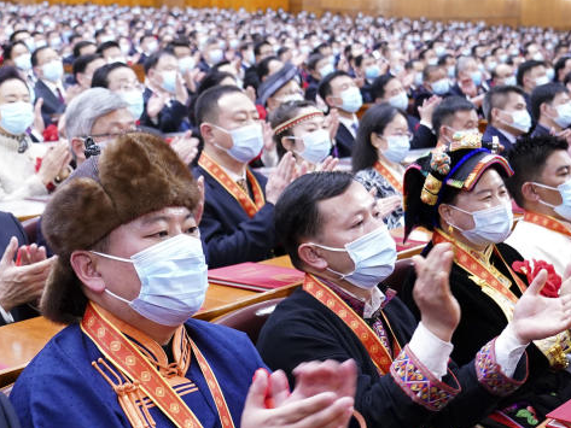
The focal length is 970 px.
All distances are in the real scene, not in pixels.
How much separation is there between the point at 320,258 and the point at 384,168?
321 centimetres

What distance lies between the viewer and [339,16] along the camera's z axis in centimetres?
3069

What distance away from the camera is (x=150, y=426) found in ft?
5.84

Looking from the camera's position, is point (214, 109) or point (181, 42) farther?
point (181, 42)

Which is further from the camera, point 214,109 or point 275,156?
point 275,156

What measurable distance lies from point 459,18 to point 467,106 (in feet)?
83.1

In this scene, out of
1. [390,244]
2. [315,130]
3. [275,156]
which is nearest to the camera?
[390,244]

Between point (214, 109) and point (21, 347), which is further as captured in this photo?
point (214, 109)

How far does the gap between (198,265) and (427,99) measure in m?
9.61

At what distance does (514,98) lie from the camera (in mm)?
7701

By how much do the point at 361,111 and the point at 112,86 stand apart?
535cm

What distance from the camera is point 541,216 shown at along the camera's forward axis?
3.97 m

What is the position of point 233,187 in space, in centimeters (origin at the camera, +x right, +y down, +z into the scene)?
(-26, -13, 481)

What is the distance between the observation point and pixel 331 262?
264 cm

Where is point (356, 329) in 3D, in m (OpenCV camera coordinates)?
(0.19, 0.30, 2.53)

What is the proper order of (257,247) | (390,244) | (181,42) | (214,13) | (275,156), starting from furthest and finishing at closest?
1. (214,13)
2. (181,42)
3. (275,156)
4. (257,247)
5. (390,244)

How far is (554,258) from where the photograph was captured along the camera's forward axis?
3.78 meters

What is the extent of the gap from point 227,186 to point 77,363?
3.00 metres

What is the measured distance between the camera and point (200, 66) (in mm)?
14207

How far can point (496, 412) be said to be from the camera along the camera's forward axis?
2.99 m

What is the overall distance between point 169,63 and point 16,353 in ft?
24.1

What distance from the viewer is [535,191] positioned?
400 centimetres

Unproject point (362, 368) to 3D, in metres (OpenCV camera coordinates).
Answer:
(0.20, 0.39, 2.44)
